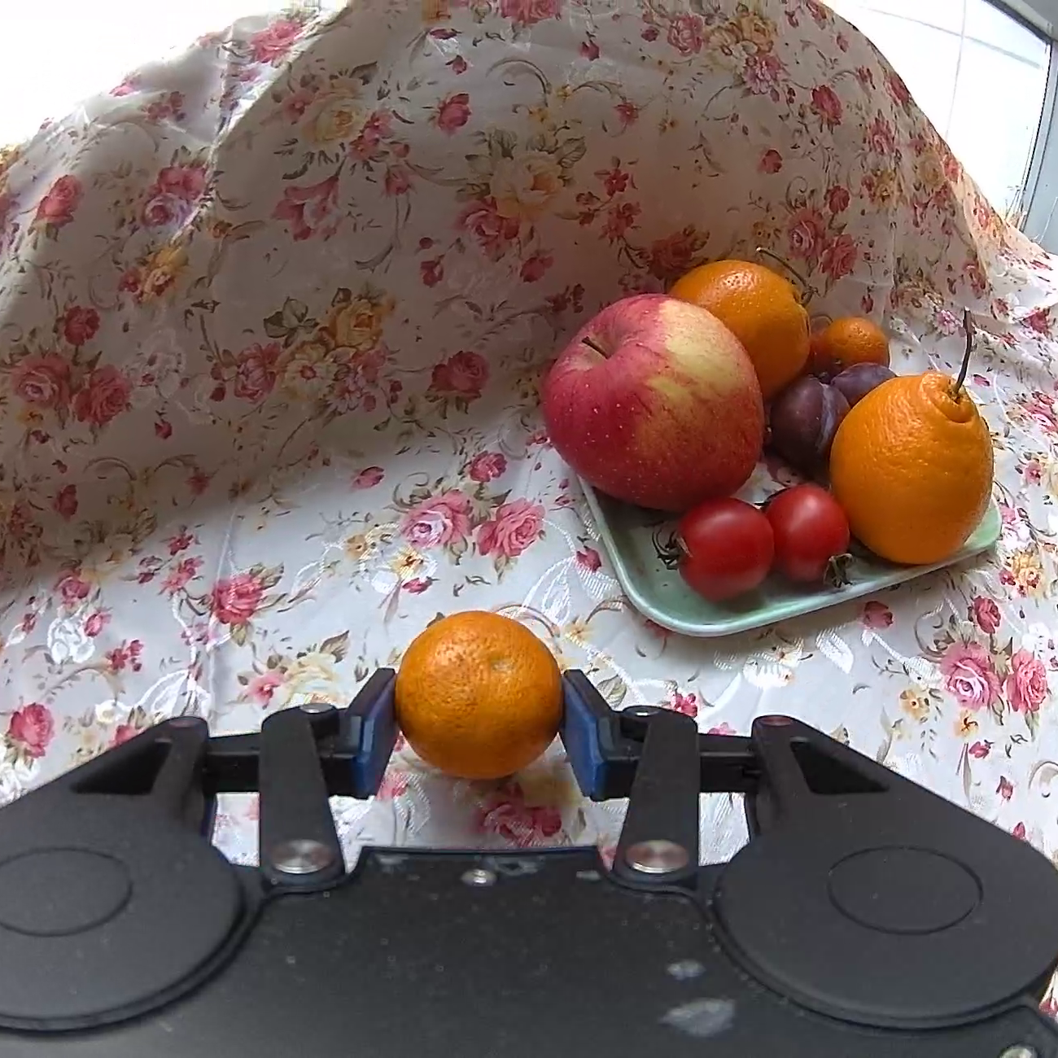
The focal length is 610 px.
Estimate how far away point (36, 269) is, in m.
0.172
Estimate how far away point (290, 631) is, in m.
0.205
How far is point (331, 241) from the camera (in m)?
0.207
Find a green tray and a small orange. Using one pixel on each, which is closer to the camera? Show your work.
Green tray: pixel (653, 589), depth ≈ 20.0 cm
Small orange: pixel (477, 688), depth ≈ 11.8 cm
Depths: 11.8 < 20.0
Answer: small orange
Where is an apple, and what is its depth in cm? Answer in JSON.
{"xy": [653, 409], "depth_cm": 17.3}
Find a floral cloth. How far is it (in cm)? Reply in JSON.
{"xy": [174, 413], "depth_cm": 23.5}
